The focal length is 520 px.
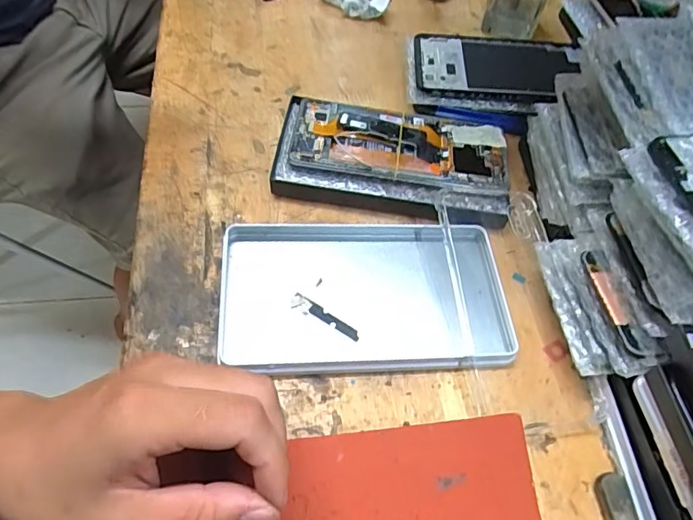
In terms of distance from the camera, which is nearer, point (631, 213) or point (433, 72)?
point (631, 213)

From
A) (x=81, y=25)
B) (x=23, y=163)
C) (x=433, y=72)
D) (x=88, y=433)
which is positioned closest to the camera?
(x=88, y=433)

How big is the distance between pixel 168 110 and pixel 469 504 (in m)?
0.350

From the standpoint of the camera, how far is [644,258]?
0.916ft

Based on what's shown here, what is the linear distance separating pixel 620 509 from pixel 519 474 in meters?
0.056

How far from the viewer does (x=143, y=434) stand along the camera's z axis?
20.2cm

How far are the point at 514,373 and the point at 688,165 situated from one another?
0.494 ft

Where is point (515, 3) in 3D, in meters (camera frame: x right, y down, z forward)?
(0.161, -0.245, 0.491)

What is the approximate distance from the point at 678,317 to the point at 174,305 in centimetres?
27.9

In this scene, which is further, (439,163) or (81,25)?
(81,25)

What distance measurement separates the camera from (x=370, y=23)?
1.595ft

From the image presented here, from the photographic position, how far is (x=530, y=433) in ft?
0.986

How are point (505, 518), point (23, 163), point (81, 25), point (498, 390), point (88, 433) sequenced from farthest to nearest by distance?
point (81, 25), point (23, 163), point (498, 390), point (505, 518), point (88, 433)

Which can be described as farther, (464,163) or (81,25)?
(81,25)

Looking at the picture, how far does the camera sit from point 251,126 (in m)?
0.411

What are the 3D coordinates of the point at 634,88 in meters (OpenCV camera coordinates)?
(0.157, -0.094, 0.281)

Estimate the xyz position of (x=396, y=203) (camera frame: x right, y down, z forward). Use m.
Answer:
(0.036, -0.040, 0.369)

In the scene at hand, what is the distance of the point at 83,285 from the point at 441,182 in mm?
911

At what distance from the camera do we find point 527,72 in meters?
0.451

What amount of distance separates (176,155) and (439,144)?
0.198m

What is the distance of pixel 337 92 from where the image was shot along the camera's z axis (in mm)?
442

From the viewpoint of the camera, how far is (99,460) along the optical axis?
20.2cm

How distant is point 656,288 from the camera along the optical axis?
269mm
